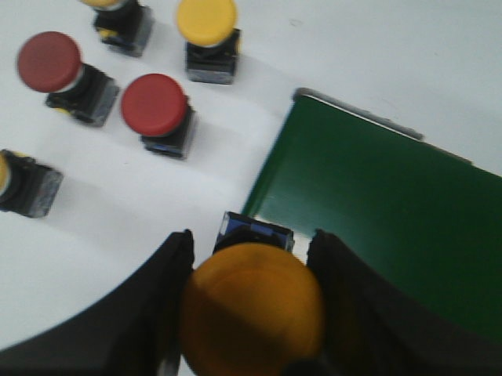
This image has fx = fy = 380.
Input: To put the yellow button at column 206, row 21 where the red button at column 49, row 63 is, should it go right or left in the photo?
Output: left
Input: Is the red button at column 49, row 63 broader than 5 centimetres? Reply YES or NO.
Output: NO
